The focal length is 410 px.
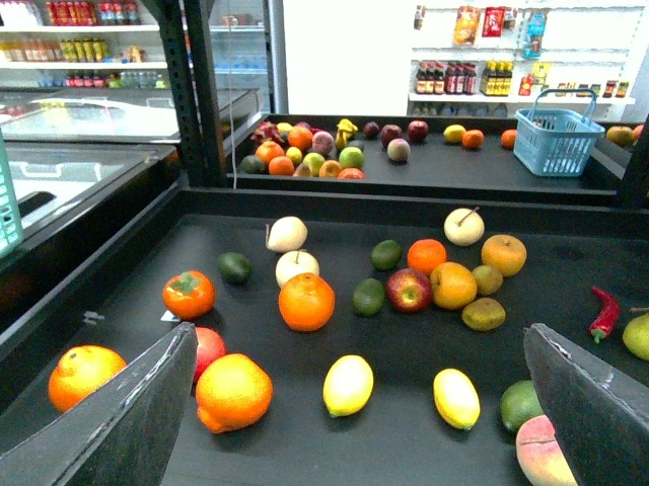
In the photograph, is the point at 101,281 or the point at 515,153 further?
the point at 515,153

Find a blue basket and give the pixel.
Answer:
(558, 137)

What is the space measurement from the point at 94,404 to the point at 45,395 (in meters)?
0.663

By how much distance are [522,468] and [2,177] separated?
2.716 ft

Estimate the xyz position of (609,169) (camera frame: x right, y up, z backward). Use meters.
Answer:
(0.981, 0.271, -1.376)

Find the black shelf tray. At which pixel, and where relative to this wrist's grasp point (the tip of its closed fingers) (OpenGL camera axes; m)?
[406, 446], offset (0.099, -0.238, -0.426)

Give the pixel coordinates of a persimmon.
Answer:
(189, 294)

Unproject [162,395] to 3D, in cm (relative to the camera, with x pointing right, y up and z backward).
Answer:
(-3.3, -3.0, -8.2)

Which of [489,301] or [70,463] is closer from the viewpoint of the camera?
[70,463]

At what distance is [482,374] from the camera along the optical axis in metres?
0.629

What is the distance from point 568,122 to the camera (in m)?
1.700

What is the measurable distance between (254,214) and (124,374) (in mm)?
1054

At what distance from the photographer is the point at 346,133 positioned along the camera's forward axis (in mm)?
1850

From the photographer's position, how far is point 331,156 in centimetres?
161.9

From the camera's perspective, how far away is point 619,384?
2.97 inches

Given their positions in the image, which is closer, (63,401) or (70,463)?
(70,463)

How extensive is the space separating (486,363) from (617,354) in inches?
9.15

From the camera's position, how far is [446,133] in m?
1.893

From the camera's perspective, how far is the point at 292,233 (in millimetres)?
923

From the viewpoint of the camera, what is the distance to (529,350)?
9.9 cm

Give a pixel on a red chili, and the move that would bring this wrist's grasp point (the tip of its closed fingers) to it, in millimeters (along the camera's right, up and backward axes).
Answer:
(604, 312), offset (522, -100, -656)
